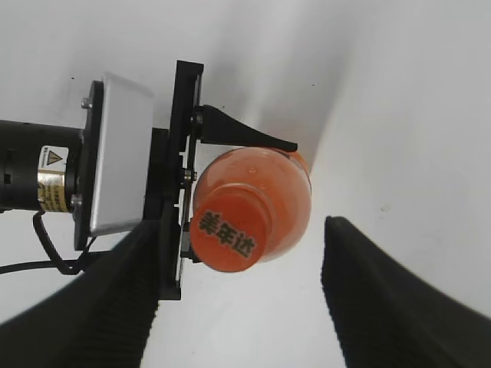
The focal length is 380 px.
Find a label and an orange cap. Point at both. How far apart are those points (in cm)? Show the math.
Label: pixel (51, 168), depth ≈ 23.2 cm
Orange cap: pixel (231, 224), depth ≈ 14.2 cm
Offset across the image ≈ 11.6 cm
Depth offset = 23.2 - 14.2 = 9.0 cm
Distance = √(offset across the image² + depth offset²) = √(11.6² + 9.0²) = 14.7 cm
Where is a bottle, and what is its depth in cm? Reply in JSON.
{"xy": [251, 205], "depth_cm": 14.4}
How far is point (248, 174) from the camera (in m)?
0.172
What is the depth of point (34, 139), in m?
0.235
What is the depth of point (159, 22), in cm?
38.7
